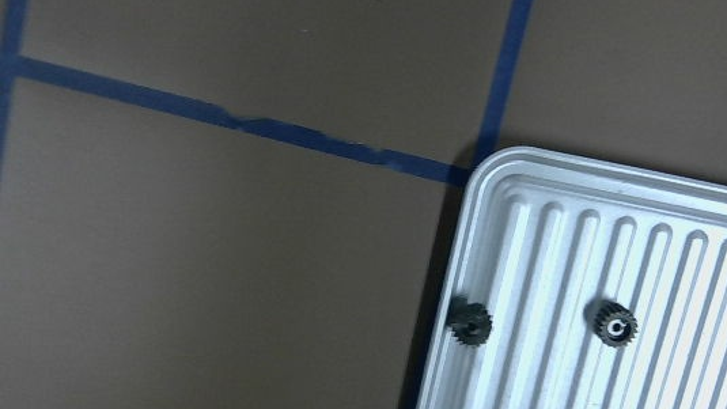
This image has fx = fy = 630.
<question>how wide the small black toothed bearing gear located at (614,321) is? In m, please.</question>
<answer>about 0.022 m</answer>
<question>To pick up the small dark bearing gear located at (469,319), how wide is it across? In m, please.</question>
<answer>about 0.023 m</answer>
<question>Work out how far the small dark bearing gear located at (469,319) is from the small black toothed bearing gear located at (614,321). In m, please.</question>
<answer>about 0.079 m</answer>
